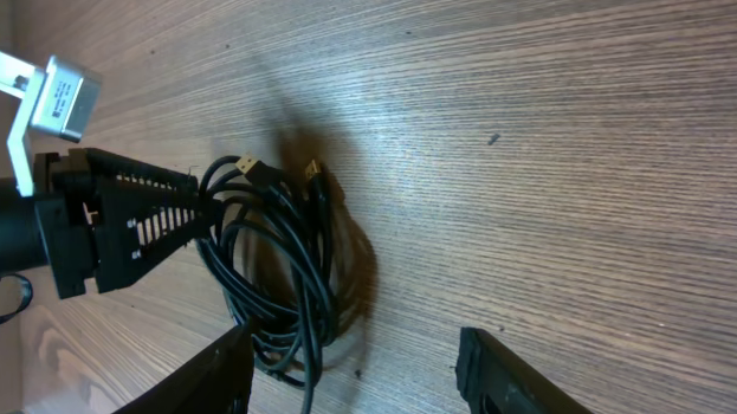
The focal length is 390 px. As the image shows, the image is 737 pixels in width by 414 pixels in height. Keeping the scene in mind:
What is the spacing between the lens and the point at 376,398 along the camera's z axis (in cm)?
24.3

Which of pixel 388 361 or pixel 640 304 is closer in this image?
pixel 640 304

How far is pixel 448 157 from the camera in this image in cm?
20.9

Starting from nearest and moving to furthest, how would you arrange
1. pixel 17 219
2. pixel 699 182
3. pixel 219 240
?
pixel 699 182 < pixel 17 219 < pixel 219 240

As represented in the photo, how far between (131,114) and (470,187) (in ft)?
1.28

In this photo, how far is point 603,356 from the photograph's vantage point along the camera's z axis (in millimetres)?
171

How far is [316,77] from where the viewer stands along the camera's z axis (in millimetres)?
261

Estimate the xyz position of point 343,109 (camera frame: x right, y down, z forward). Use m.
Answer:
(-0.016, -0.063, 0.248)

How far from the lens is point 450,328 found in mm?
213

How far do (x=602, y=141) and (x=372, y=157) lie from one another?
122mm

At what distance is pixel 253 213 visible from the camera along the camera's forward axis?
289 mm

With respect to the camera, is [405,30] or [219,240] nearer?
[405,30]

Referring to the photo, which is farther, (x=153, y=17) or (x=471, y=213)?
(x=153, y=17)

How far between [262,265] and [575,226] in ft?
0.72

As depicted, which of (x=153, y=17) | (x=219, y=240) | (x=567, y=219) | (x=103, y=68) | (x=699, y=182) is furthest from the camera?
(x=103, y=68)

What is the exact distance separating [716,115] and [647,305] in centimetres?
7.9

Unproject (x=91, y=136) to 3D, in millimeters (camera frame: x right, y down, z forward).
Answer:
(-356, -90, 481)

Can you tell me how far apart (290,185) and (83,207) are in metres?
0.13

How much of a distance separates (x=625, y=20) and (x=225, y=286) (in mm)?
281

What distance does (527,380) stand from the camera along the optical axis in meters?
0.07

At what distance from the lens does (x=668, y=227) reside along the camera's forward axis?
0.513 ft

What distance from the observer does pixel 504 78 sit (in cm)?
19.0

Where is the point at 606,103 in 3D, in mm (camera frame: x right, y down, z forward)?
(103, -45, 167)
